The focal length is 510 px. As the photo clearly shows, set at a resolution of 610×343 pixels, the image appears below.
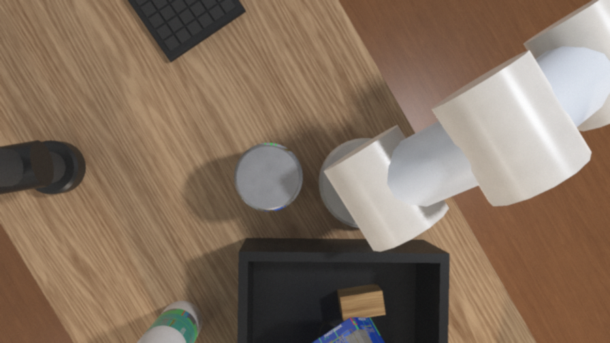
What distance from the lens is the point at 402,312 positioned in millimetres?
748

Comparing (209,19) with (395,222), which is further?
(209,19)

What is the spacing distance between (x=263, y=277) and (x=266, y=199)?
17.0cm

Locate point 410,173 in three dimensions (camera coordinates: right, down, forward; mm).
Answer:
(104, 2, 499)

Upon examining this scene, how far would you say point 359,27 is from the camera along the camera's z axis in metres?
1.560

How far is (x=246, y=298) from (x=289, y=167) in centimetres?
16.8

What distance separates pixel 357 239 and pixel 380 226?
0.218m

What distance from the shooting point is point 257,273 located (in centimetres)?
73.9

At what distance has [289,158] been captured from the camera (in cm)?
62.1

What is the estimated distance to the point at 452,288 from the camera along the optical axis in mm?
753

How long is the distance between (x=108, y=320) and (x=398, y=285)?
42.3cm

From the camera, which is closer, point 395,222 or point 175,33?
point 395,222

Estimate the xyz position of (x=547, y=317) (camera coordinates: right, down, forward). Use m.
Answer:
(0.755, 0.456, 1.593)

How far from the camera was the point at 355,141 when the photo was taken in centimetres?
71.1

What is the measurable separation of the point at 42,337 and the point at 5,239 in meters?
0.314

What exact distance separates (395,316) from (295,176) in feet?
0.925

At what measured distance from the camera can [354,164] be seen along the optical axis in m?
0.524

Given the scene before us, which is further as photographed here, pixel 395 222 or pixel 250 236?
pixel 250 236

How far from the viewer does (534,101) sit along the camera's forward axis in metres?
0.418

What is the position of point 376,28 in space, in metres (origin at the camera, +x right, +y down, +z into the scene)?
(0.218, -0.439, 1.562)

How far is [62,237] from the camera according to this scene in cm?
73.1
